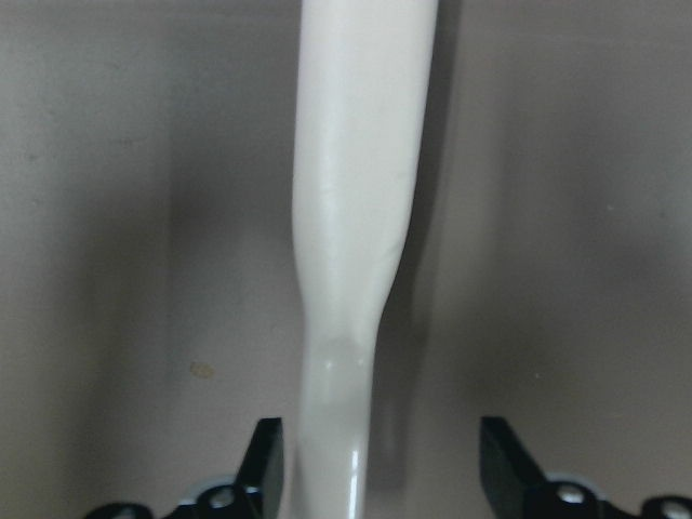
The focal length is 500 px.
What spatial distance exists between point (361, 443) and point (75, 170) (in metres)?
0.154

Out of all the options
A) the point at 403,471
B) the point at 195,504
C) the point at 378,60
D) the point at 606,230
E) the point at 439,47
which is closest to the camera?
the point at 195,504

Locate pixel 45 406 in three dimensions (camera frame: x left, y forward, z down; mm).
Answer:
(134, 221, 64)

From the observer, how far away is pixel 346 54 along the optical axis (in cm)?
13.7

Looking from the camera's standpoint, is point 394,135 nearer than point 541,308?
Yes

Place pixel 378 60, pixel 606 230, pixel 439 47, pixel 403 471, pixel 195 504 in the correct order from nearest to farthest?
pixel 195 504 → pixel 378 60 → pixel 439 47 → pixel 606 230 → pixel 403 471

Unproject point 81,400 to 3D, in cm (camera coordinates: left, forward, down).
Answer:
(11.8, 22.2, 6.2)

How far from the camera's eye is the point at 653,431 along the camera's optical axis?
0.245m

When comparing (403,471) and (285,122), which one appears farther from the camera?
(403,471)

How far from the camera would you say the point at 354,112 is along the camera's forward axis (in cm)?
14.1

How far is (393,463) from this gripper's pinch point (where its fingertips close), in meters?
0.088

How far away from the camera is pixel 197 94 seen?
0.196 meters

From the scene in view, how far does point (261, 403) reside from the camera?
0.228 metres

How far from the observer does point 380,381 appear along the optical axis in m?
0.229

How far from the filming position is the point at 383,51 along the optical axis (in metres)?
0.138

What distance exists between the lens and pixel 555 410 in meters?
0.239

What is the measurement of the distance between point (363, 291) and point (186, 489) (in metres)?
0.144

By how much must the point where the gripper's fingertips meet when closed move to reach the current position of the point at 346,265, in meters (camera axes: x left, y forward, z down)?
(0.013, 0.001, -0.056)

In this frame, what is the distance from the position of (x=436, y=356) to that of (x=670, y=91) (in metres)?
0.149

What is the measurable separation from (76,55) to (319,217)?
0.390ft

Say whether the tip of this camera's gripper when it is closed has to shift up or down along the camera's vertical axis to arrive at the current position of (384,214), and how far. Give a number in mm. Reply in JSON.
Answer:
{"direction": "up", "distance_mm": 72}

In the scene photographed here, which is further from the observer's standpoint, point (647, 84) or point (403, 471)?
point (403, 471)

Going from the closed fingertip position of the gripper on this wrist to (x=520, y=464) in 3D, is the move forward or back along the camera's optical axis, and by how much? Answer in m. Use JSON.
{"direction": "back", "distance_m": 0.036}

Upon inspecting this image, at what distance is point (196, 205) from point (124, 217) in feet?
0.096

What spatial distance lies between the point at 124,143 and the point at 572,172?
0.184m

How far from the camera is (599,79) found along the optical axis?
0.204m

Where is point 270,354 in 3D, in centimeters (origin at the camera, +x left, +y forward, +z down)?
(3.5, 22.3, 4.1)
